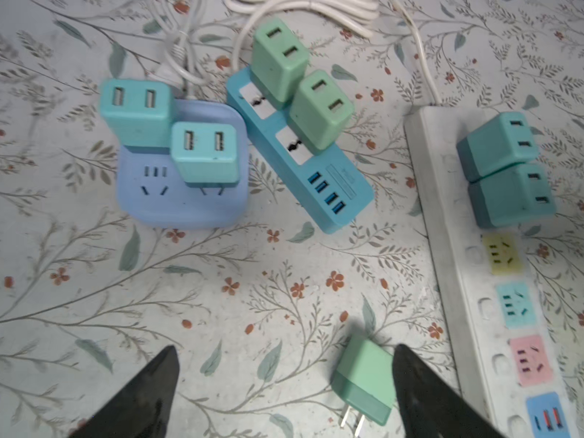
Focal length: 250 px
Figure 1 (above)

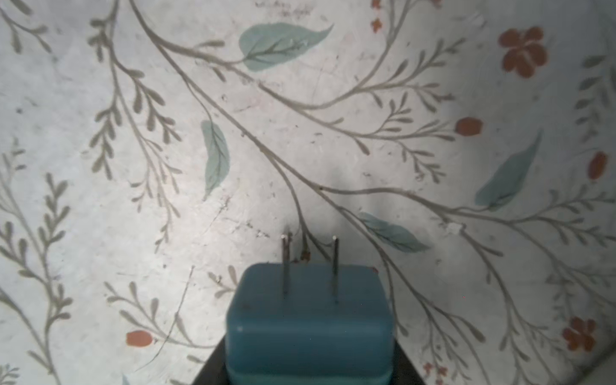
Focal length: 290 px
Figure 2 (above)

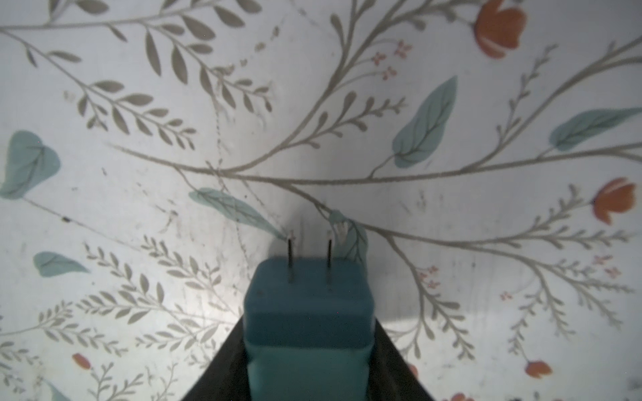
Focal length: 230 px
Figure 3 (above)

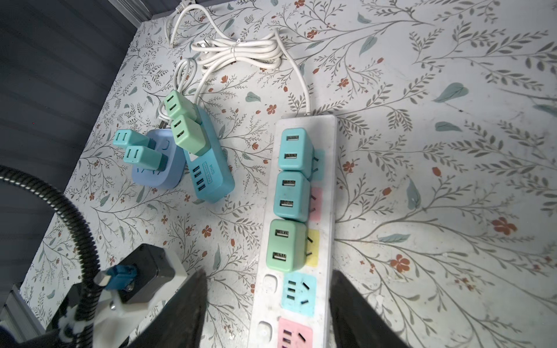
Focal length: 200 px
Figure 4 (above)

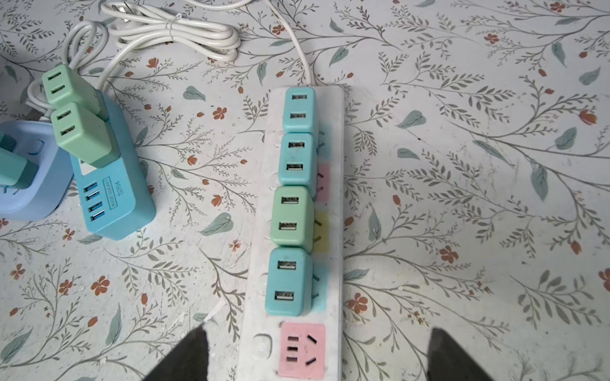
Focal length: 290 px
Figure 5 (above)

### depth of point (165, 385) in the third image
That's 110 millimetres.

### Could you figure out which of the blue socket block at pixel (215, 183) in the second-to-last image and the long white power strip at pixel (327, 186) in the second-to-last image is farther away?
The blue socket block is deeper.

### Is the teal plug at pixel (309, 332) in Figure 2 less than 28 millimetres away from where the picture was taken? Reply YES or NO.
NO

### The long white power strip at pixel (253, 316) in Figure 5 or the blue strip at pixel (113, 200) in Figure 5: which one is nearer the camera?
The long white power strip is closer to the camera.

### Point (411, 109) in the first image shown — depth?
About 287 millimetres from the camera.

